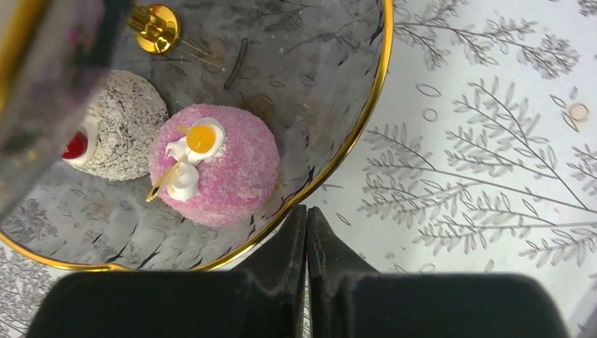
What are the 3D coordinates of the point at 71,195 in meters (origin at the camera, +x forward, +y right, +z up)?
(0.198, -0.128, -0.015)

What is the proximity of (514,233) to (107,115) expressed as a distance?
0.19 metres

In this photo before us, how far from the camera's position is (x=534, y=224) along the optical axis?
152mm

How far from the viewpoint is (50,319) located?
3.2cm

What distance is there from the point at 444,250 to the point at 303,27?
0.12m

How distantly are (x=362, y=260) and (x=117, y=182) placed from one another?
15.7cm

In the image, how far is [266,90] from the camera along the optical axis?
17.1 centimetres

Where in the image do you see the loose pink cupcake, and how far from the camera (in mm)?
(214, 163), 135 mm

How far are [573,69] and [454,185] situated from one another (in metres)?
0.07

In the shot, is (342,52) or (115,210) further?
(115,210)

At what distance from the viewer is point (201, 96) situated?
178 mm

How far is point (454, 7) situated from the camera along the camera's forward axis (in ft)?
0.50

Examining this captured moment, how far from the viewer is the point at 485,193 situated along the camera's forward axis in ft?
0.51

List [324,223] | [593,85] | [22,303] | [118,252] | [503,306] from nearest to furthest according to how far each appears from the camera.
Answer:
1. [503,306]
2. [324,223]
3. [593,85]
4. [118,252]
5. [22,303]

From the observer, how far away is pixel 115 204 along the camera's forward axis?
0.19 meters

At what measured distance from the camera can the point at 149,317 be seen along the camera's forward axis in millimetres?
32

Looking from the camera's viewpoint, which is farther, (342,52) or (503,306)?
(342,52)

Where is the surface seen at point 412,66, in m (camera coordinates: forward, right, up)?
(0.158, 0.052, 0.047)
